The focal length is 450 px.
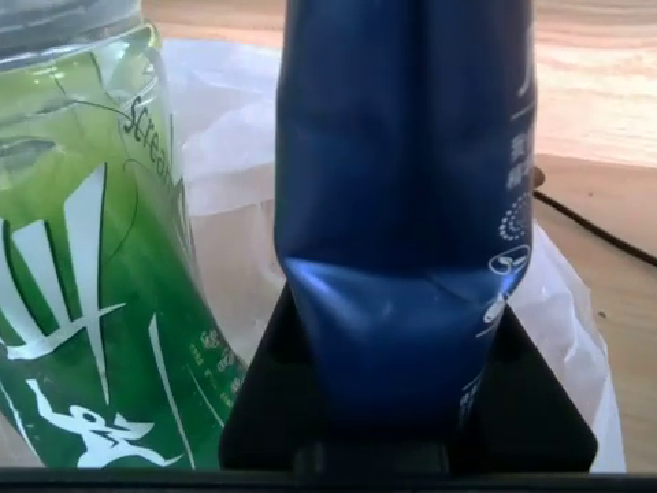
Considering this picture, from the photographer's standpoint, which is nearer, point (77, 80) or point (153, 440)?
point (77, 80)

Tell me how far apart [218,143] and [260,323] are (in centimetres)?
8.6

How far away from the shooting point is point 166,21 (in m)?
0.40

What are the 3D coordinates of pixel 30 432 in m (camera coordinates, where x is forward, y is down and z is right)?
(0.107, 0.043, -0.069)

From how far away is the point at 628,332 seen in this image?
0.703ft

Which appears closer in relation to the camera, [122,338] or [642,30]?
[122,338]

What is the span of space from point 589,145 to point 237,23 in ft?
0.99

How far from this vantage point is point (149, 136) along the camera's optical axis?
0.09 m

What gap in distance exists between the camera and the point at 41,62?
0.07m

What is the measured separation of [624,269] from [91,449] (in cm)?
27.0

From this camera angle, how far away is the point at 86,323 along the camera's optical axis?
9.3 cm

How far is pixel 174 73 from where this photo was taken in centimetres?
18.8

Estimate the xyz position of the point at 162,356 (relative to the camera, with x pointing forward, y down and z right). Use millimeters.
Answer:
(110, 27, -40)

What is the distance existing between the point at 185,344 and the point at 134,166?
50mm

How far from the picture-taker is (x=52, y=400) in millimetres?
100

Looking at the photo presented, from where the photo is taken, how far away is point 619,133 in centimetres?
32.7

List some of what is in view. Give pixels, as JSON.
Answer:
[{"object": "tube", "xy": [407, 206]}]

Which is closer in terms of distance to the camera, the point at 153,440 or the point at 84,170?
the point at 84,170
